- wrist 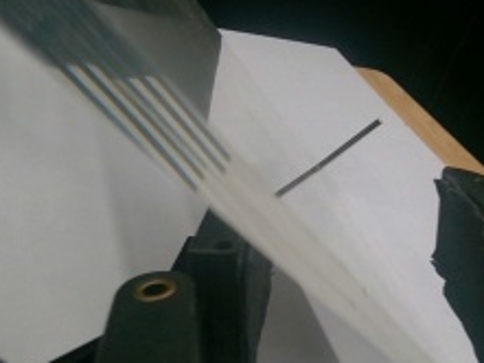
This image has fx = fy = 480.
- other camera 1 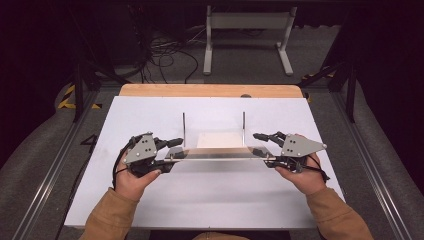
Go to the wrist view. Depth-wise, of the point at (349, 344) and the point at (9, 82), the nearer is the point at (349, 344).
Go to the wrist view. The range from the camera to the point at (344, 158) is 433 mm.
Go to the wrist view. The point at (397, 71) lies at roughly 1432 mm from the camera.
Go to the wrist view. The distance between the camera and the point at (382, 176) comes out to 427 mm.
